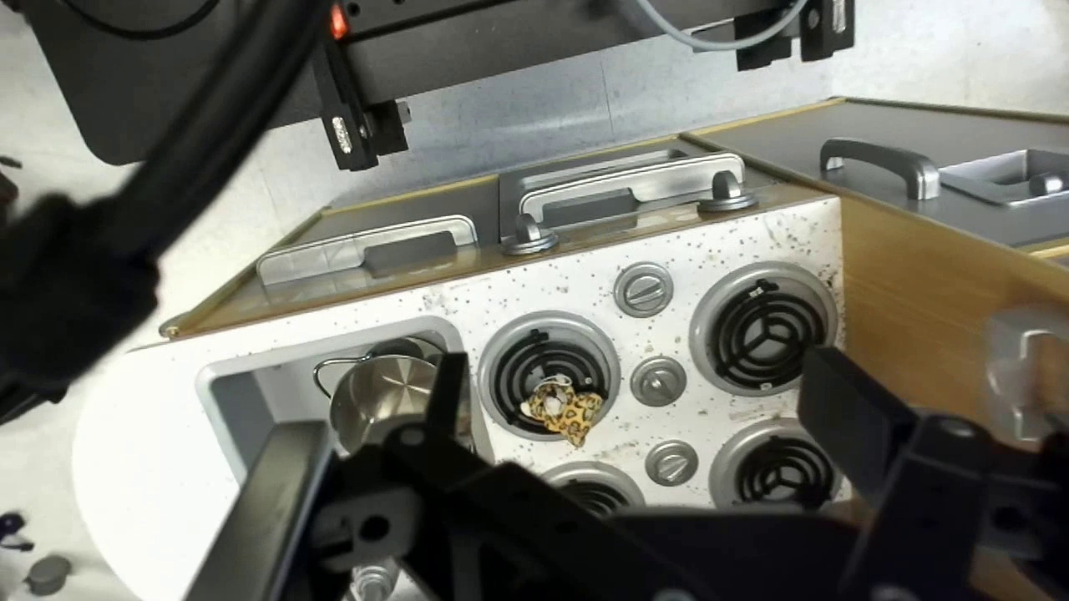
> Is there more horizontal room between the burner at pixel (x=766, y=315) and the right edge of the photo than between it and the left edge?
No.
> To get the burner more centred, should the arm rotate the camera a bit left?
No.
